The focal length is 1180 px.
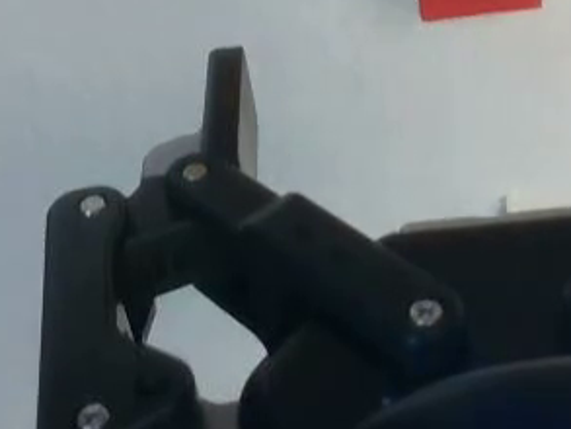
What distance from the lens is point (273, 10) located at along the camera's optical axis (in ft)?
1.769

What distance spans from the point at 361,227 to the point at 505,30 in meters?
0.134

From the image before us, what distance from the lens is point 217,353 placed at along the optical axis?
0.684 meters

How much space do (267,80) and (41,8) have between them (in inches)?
4.32

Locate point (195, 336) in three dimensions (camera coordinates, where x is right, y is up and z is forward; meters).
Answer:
(-0.051, -0.070, 0.676)

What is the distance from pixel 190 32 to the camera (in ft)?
1.804

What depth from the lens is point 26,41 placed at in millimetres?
560

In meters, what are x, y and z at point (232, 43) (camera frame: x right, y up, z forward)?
(-0.025, 0.080, 0.552)

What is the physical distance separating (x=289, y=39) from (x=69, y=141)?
128 mm

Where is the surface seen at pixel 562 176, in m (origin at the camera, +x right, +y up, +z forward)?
(0.137, 0.019, 0.587)

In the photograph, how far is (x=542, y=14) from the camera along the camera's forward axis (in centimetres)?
53.1

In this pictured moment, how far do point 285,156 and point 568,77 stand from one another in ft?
0.466

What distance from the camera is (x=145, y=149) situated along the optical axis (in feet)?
1.953

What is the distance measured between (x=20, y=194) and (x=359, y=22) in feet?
0.671

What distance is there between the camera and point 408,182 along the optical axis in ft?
1.957

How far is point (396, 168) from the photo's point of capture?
0.592 m

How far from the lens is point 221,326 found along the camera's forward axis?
2.192ft
